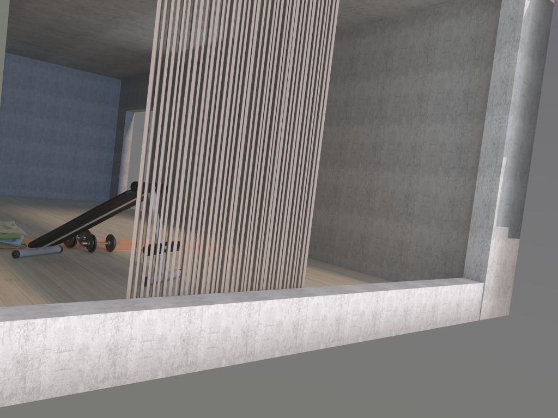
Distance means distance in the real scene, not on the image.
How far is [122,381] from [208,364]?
1.36ft

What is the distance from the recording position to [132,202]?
12.7ft

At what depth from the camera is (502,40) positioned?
3.91 m

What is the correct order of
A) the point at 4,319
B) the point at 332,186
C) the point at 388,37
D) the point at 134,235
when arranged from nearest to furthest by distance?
the point at 4,319 → the point at 134,235 → the point at 388,37 → the point at 332,186

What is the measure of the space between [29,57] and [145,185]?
29.7 feet

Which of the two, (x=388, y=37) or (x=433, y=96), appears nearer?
(x=433, y=96)

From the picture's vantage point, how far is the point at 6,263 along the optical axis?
372cm

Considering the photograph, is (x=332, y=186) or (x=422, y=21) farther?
(x=332, y=186)

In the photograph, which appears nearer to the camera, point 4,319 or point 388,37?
point 4,319

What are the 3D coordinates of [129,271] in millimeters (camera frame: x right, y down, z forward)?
(-673, 284, 2182)

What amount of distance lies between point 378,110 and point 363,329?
9.69ft

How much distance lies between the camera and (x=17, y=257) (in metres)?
3.93

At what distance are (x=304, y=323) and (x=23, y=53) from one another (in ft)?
29.6

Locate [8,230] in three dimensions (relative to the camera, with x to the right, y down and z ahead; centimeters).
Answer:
(-240, 19, 429)

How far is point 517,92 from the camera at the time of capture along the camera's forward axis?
3.88 metres

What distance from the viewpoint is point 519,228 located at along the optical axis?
13.7 ft

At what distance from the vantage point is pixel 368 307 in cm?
298

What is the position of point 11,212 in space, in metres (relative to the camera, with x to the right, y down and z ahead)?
(-3.83, 0.05, 6.91)

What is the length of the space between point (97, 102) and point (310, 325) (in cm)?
941

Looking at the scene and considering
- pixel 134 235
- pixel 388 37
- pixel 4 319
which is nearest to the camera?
pixel 4 319

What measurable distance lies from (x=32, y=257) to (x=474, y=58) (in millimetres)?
4260

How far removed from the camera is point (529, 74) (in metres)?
3.97

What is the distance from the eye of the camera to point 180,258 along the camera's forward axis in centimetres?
233
